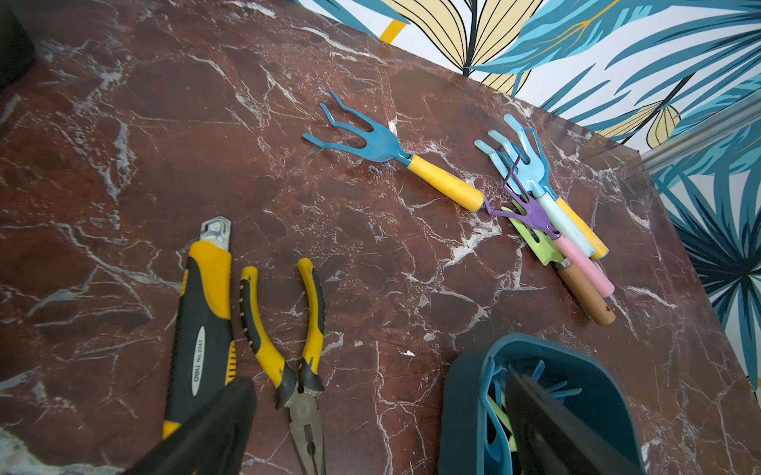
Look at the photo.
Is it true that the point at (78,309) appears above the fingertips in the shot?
Yes.
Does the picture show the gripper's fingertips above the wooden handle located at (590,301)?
No.
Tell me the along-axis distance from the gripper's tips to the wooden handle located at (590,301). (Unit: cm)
Looks like 20.3 cm.
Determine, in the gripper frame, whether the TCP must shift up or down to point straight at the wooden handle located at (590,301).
You'd move down.
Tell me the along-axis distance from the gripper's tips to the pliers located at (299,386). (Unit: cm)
Looks like 6.4 cm.
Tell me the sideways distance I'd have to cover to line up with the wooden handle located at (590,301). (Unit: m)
Probably 0.267 m right.
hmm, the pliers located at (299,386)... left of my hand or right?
From what I can see, left.
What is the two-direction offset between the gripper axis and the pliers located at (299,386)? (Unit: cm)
Go 5.8 cm left and 9.0 cm down.
